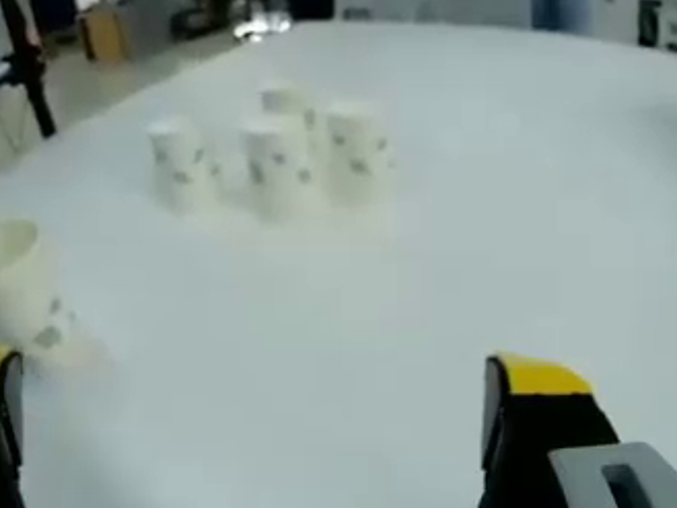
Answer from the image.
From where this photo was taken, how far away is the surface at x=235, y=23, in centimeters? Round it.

476 cm.

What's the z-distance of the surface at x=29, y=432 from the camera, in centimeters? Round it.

21 cm.

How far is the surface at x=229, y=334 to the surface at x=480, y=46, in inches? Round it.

31 in.

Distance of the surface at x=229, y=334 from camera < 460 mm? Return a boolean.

True

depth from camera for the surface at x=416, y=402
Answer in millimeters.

237 mm.

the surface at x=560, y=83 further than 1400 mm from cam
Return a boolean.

False

